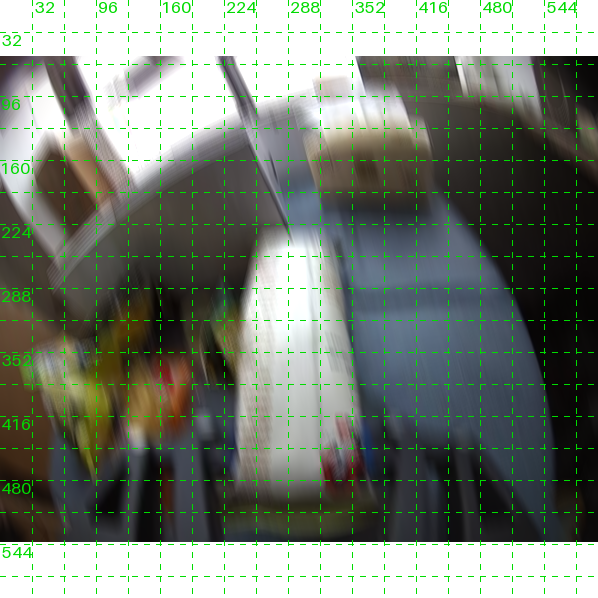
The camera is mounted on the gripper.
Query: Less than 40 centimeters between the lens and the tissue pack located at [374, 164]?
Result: Yes
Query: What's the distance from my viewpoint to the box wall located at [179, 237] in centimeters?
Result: ~18.0 centimeters
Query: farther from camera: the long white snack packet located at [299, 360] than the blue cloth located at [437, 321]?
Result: No
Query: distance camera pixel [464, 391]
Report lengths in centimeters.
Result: ~10.2 centimeters
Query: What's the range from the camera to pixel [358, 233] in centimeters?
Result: ~21.6 centimeters
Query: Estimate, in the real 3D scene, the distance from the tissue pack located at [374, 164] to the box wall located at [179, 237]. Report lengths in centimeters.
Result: ~20.2 centimeters
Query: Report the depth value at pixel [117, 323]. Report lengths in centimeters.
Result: ~15.3 centimeters
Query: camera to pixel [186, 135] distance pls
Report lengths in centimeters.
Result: ~77.3 centimeters
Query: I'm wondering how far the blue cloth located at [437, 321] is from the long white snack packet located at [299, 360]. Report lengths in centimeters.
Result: ~10.1 centimeters
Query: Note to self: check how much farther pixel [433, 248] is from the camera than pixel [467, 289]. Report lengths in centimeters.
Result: ~3.5 centimeters
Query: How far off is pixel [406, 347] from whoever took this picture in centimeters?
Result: ~13.2 centimeters
